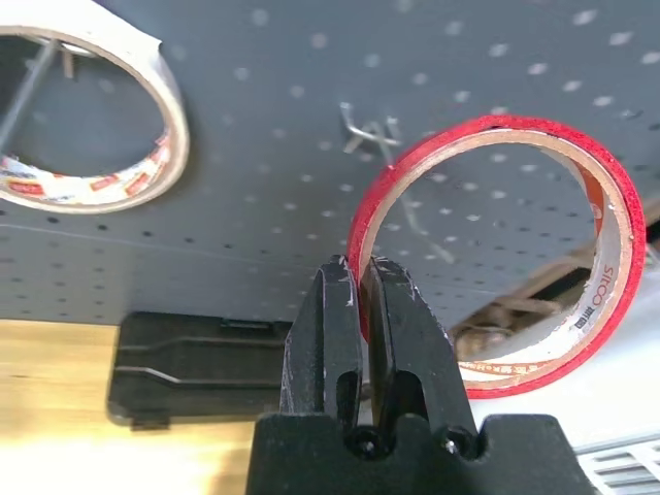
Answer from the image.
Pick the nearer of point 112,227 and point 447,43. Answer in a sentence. Point 447,43 is closer.
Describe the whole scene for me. A black two-fingered gripper is pinching the edge of a red tape roll in front of a dark grey pegboard with metal hooks. Another, lighter tape roll hangs at the upper left. Below the board there's a black case on a light wooden surface, with some blurry clutter off to the right.
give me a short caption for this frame Gripper holding a tape roll by a pegboard
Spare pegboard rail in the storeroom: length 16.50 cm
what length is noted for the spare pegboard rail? The spare pegboard rail is noted as 16.50 cm long.
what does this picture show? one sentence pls It shows a robot-style gripper with black jaws grasping a nearly used-up roll of red tape near a grey pegboard.
